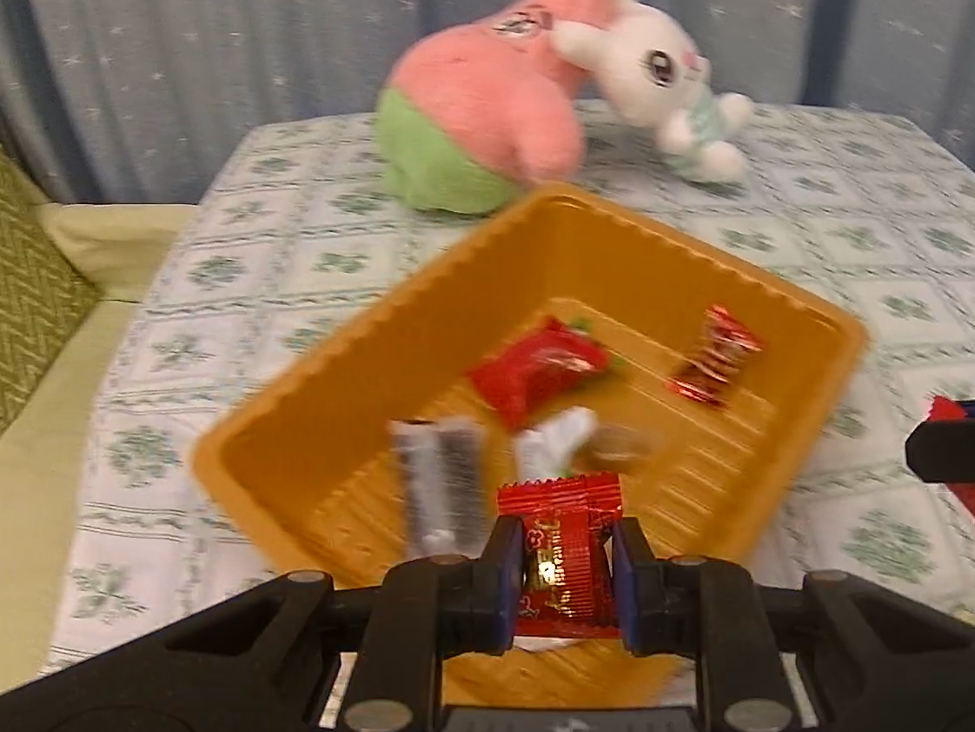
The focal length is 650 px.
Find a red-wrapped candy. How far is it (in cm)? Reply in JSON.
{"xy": [550, 359], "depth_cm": 33.8}
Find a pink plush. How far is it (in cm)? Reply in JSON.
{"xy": [492, 84], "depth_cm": 41.7}
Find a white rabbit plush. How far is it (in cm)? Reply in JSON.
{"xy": [652, 72], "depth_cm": 45.0}
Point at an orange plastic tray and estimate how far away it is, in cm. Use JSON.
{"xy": [299, 465], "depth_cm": 29.1}
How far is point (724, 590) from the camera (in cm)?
9.1
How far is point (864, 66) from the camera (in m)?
0.71
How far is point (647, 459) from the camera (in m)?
0.34
